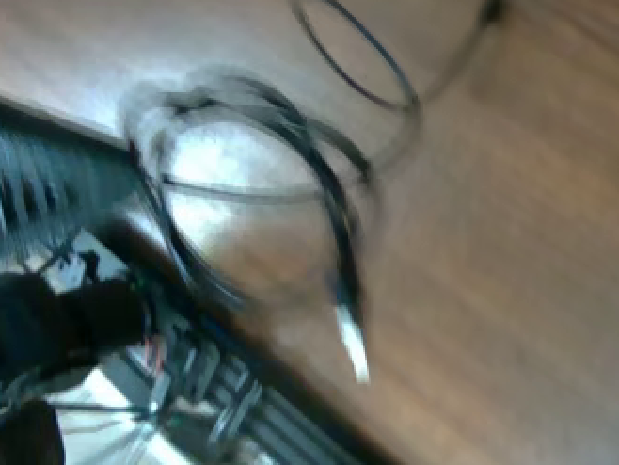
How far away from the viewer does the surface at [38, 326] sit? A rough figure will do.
43 centimeters
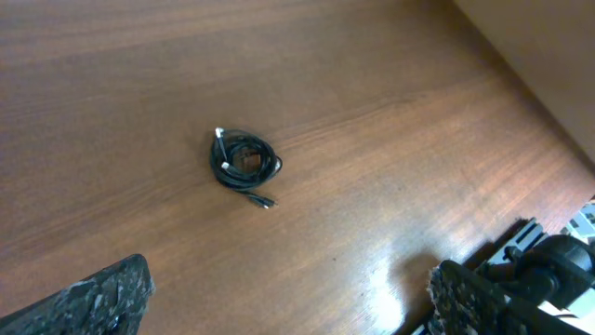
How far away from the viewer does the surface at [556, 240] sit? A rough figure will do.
40 centimeters
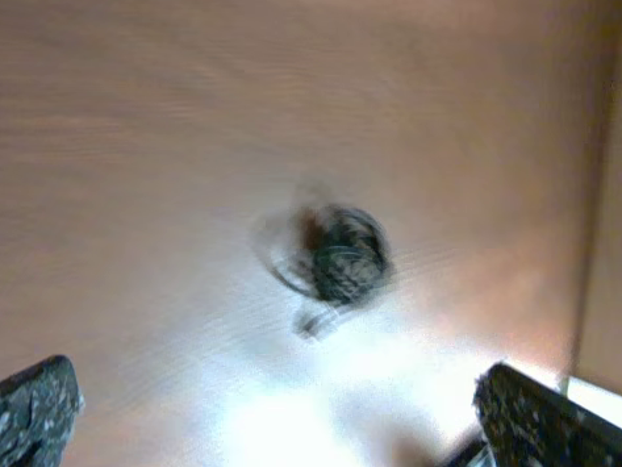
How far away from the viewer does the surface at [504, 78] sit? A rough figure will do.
57 centimeters
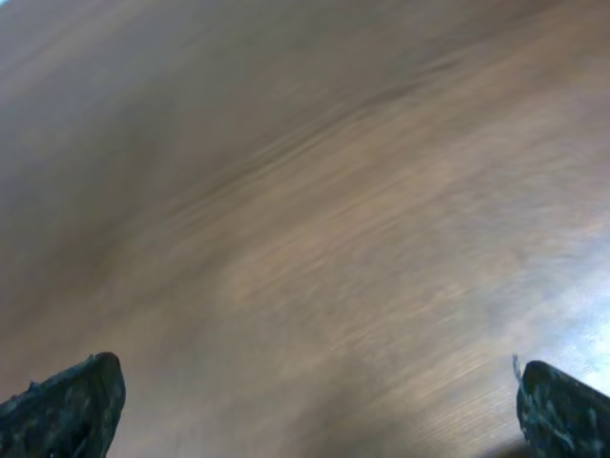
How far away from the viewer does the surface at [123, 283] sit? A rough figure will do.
43 centimeters
